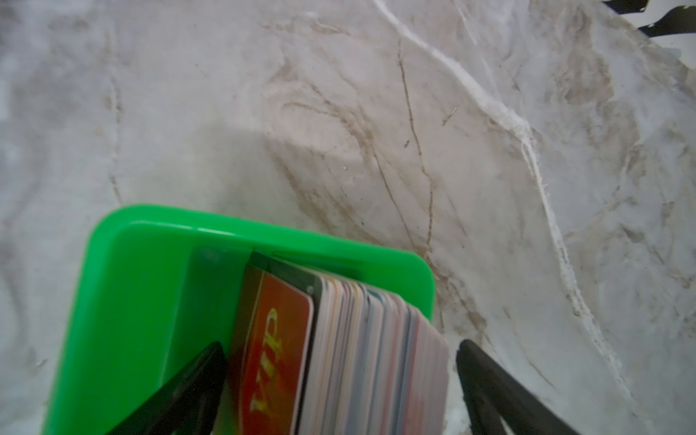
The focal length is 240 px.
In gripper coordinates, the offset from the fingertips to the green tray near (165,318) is 6.9 centimetres to the left, 1.3 centimetres up and 0.5 centimetres forward.
